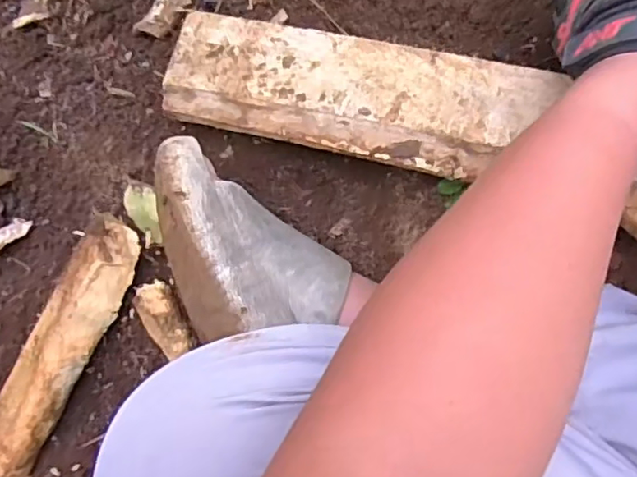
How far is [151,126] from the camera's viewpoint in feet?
1.747

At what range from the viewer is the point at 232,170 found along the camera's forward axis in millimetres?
501

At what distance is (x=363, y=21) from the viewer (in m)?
0.498

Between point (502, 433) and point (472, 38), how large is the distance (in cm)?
34.6

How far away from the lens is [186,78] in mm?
481

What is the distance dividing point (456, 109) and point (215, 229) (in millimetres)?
183

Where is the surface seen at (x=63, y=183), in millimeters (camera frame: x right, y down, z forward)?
(-223, -50, 553)

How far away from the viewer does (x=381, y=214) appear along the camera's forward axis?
1.557 feet

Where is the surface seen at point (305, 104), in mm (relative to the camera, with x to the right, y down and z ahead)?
(-8, -100, 445)

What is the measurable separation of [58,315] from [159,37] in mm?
256

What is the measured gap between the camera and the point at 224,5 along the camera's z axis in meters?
0.524

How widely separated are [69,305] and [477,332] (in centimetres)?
37.6

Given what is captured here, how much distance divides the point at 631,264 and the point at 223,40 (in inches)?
13.98

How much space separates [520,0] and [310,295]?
285mm

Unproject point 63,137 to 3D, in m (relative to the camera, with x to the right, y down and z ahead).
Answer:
(-0.225, -0.092, 0.555)

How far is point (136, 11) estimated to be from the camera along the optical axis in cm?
57.7

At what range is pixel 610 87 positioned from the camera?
11.01 inches

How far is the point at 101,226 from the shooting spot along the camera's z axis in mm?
485
